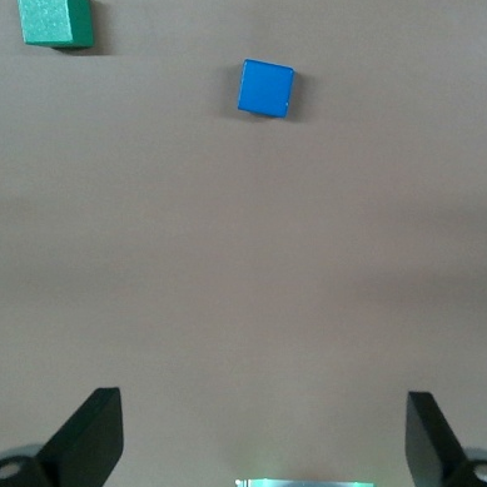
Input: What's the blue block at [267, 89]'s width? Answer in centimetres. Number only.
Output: 5.2
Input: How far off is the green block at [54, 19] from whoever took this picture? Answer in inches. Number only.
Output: 18.3
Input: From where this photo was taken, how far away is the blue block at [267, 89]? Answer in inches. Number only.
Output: 19.0
